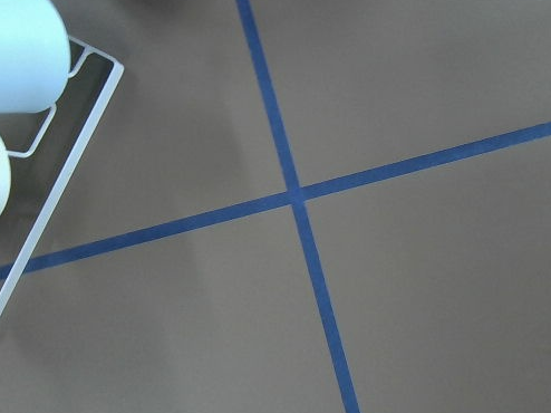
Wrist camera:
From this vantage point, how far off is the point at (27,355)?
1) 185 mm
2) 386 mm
2
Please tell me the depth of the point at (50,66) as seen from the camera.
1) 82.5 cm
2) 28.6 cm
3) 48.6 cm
2
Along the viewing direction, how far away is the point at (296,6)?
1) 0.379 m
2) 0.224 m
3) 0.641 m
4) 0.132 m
1
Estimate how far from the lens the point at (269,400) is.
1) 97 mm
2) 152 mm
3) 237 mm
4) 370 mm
4
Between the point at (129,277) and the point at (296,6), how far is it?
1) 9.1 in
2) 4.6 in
1
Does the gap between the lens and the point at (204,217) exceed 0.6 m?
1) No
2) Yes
1
